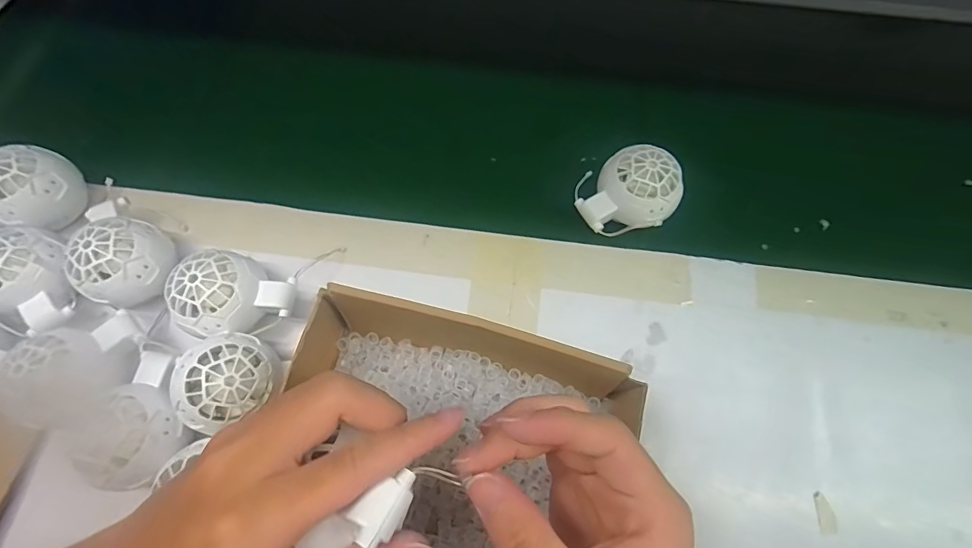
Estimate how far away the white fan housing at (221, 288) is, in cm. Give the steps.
Opposite edges: (163, 293), (296, 293)
Actual size: about 9.2 cm
Size in pixels = 296 - 163 = 133 px
Focal length: about 460 px
Distance from the camera = focal length * actual size / size in pixels = 460 * 9.2 / 133 = 31.8 cm
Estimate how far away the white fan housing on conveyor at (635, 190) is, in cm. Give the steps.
Opposite edges: (574, 190), (684, 190)
Actual size: about 8.5 cm
Size in pixels = 684 - 574 = 110 px
Distance from the camera = focal length * actual size / size in pixels = 460 * 8.5 / 110 = 35.5 cm
